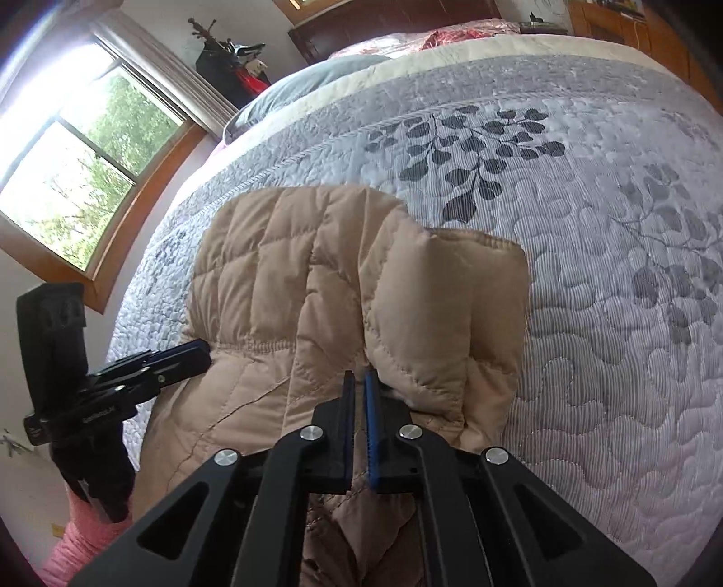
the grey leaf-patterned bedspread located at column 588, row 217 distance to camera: 12.7 centimetres
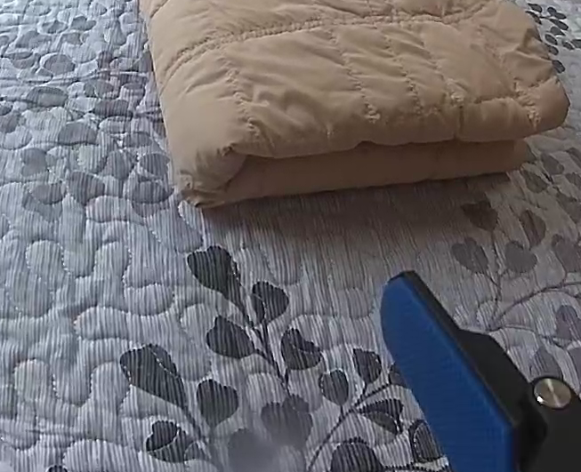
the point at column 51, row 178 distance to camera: 30.1 centimetres
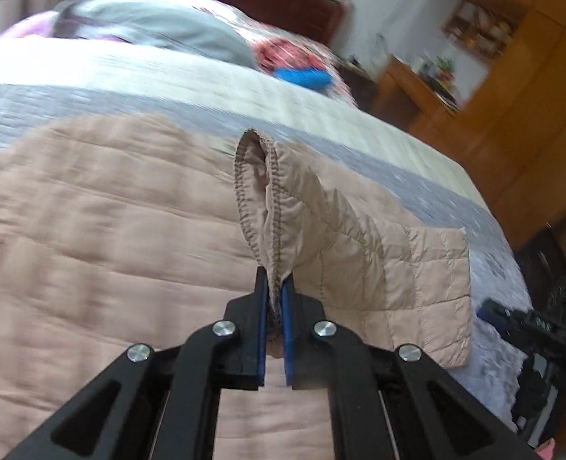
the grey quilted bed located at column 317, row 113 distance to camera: 49.6 centimetres
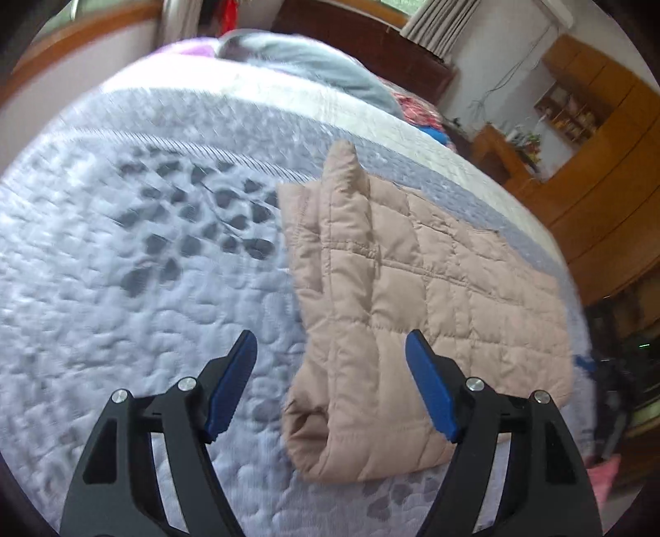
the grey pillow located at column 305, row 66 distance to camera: 60.7 centimetres
